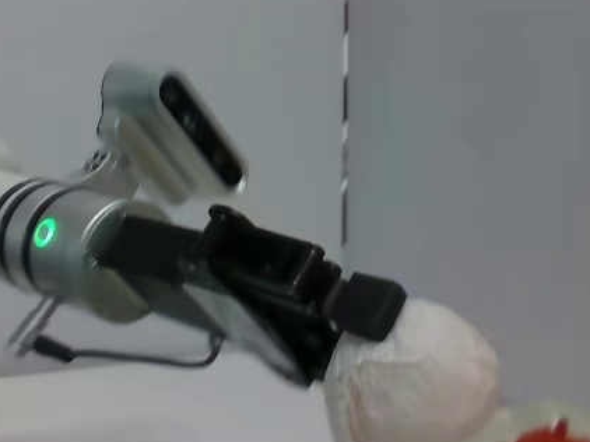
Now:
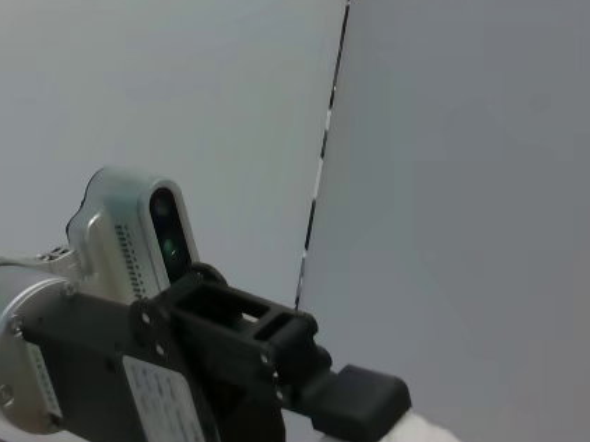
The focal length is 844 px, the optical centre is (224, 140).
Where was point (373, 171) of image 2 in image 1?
[396, 53]
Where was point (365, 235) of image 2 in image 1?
[397, 116]
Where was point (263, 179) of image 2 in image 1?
[291, 80]
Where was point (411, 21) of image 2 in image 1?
out of view
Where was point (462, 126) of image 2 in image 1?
out of view
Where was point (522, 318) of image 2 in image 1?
[554, 169]
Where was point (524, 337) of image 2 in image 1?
[558, 187]
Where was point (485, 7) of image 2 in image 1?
out of view
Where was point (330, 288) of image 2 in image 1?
[372, 172]
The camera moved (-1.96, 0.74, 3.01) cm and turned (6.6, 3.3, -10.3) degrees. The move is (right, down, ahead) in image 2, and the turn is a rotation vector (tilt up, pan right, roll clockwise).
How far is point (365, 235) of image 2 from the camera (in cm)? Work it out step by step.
Same point in image 1: (397, 116)
Lens distortion: small
Without the rotation = (397, 116) rotated by (-6.6, -3.3, 10.3) degrees = (341, 240)
Parallax in x = 341 - 365 = -24 px
Pixels from centre = 341 - 224 = 117 px
Depth = (focal length · move right - pixels from centre · move ahead) / parallax = (844 · (-1.96) - 117 · 3.01) / (-24) = (-1654.24 - 352.17) / (-24) = -2006.41 / (-24) = 83.6 cm
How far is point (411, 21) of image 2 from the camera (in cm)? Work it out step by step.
Same point in image 1: out of view, so can't triangulate
Estimated depth ≈ 84.4 cm
